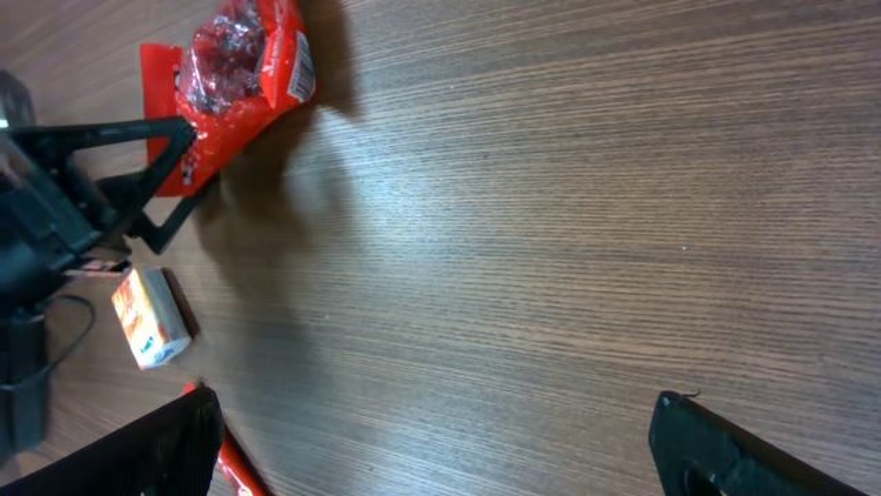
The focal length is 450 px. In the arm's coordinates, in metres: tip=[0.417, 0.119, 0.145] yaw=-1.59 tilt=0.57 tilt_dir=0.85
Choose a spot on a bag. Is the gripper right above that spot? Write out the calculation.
Bag: pixel (226, 83)
Going straight down, the gripper lands at: (566, 295)
Gap right in the picture ≈ -0.202 m
Gap up in the picture ≈ 0.122 m
Picture right, in the arm's axes = (cos(yaw), sin(yaw)) = (cos(-1.59), sin(-1.59)) = (-0.019, -1.000)
Picture up, in the arm's axes = (-sin(yaw), cos(yaw)) = (1.000, -0.019)
Move = gap right · picture right + gap up · picture up = -0.202 · (-0.019, -1.000) + 0.122 · (1.000, -0.019) = (0.126, 0.200) m
Target = tip + move = (0.417, 0.119) + (0.126, 0.200) = (0.543, 0.319) m
Distance to move = √(0.126² + 0.200²) = 0.236 m
Lined up (within 0.02 m)? 0.236 ≥ 0.02, so no
